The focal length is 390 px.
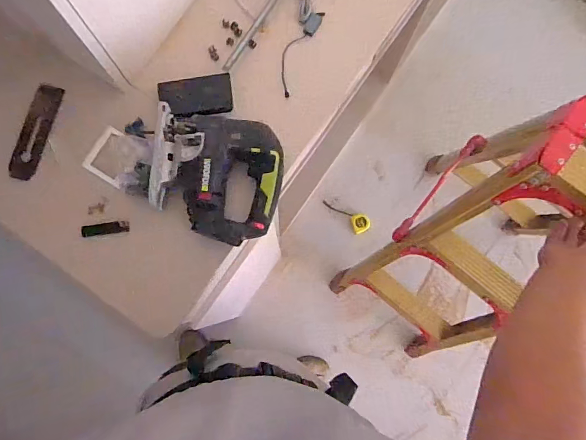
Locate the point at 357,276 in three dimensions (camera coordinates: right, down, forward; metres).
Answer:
(0.222, 0.201, 1.388)

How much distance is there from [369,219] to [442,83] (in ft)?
2.905

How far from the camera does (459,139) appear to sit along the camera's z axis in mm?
1678

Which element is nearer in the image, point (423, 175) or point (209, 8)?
point (209, 8)

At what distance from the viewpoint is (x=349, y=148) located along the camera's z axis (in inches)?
62.72

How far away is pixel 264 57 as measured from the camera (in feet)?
2.323

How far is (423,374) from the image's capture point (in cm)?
154.7

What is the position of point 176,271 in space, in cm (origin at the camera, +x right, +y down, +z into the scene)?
(-24.1, 10.7, 78.2)

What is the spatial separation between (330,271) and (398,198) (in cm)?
40.8

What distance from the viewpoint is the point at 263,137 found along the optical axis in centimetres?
62.3

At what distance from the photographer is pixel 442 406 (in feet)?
4.950

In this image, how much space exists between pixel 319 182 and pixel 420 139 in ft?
1.455

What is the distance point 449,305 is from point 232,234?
3.992 ft

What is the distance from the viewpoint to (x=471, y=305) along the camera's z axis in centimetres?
150.9

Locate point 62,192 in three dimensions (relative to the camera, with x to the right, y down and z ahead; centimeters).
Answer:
(-41.1, -4.8, 66.4)

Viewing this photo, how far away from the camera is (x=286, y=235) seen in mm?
1669

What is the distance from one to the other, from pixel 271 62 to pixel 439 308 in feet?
4.126

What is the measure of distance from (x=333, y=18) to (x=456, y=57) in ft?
4.778

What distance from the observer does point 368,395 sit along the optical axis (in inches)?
62.92

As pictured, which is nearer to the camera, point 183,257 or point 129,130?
point 129,130

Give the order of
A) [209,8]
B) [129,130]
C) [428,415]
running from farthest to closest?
[428,415], [209,8], [129,130]

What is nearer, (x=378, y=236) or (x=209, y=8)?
(x=209, y=8)

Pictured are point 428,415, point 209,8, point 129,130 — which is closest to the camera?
point 129,130
